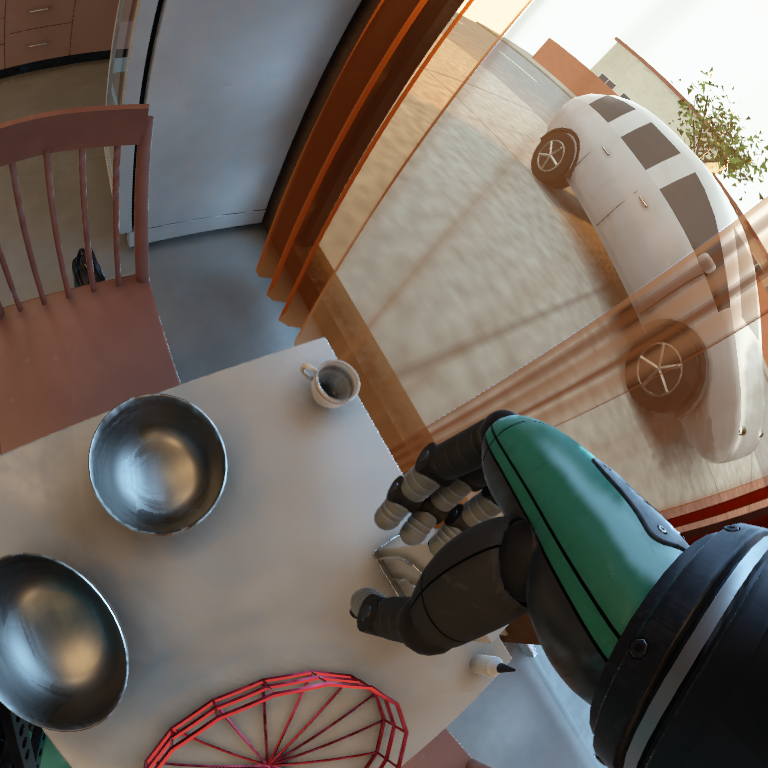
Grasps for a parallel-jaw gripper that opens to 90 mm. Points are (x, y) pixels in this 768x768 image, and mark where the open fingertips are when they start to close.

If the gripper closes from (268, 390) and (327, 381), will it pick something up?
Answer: No

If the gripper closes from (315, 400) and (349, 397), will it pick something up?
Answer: No

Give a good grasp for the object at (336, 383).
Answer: [[307, 369], [352, 409]]

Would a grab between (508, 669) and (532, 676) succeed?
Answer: No

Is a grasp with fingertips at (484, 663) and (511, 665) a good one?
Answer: Yes

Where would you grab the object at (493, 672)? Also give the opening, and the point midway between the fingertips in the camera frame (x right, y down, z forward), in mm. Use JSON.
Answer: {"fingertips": [[491, 684], [501, 650]], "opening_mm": 51, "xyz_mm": [156, 393, 438]}

